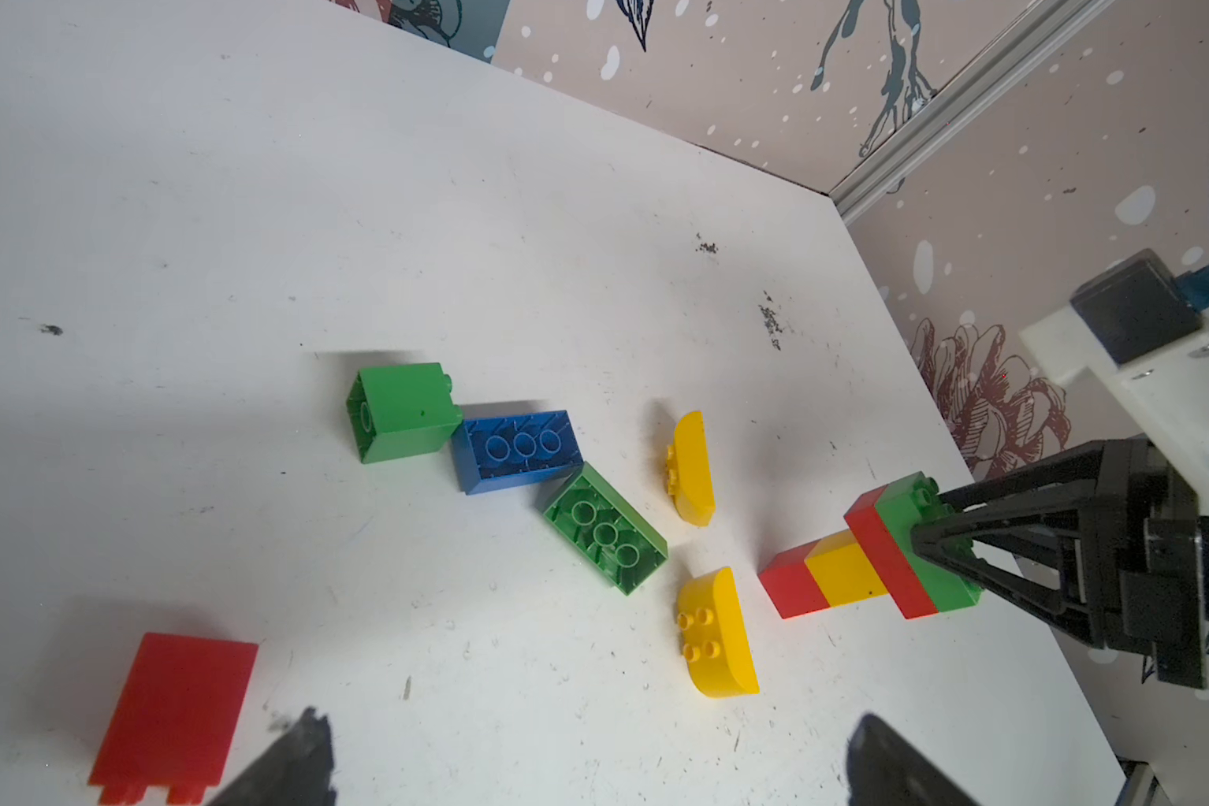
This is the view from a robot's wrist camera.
Judging by eye, the square green block at (403, 412) is 237mm from the camera.
To grasp the blue brick at (507, 451), the gripper must open about 36mm.
Based on the photo, the length of the blue brick at (507, 451) is estimated at 68mm.
As the crow flies, the square green block at (403, 412) to the small green brick at (907, 503) is 263mm.
